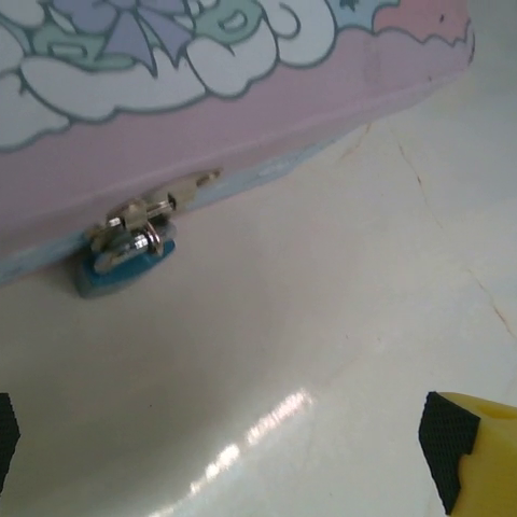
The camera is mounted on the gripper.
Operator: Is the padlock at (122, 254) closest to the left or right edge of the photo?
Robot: left
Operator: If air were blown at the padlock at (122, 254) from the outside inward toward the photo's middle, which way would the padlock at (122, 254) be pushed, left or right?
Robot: right
